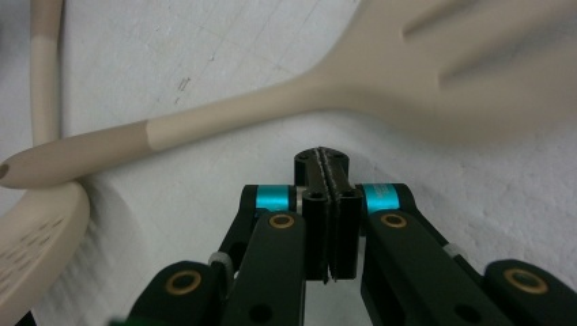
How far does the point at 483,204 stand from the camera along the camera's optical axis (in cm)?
8.4

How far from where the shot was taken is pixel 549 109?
82 mm

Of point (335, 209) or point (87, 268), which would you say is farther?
point (87, 268)

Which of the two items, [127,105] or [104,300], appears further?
[127,105]

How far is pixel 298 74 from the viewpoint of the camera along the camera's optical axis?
0.415ft

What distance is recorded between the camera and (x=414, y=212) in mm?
82

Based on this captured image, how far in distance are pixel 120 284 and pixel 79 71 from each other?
0.498ft

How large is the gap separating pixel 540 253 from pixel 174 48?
0.590ft

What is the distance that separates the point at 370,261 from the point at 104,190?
0.517 ft

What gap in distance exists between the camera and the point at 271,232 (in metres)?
0.065

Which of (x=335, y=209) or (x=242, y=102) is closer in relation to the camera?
(x=335, y=209)

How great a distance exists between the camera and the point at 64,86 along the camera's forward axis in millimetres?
211

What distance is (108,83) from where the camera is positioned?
18.7 cm

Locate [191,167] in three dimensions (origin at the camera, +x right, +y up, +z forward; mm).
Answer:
(-47, -3, 141)

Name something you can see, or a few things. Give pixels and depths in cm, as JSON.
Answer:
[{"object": "beige perforated skimmer", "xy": [33, 230], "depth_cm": 16.9}, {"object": "beige slotted spatula", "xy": [408, 75], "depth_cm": 10.3}]

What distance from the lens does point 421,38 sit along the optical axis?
103 millimetres

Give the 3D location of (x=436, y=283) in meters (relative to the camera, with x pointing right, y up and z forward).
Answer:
(0.025, -0.021, 0.050)

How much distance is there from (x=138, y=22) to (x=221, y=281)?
18.8cm
